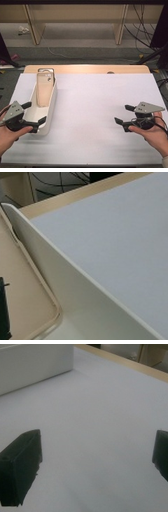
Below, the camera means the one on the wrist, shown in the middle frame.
**I'd like to know the distance between the point at (153,338) and the point at (41,176).
A. 92.5 inches B. 194.4 inches C. 44.0 inches D. 408.2 inches**
A

**I'd like to know the distance between the point at (2,338) and the point at (117,312).
A. 3.3 inches B. 5.0 inches**
A

**I'd like to know the distance between the point at (2,253) and the point at (154,203).
A. 5.8 inches B. 12.7 inches**
B

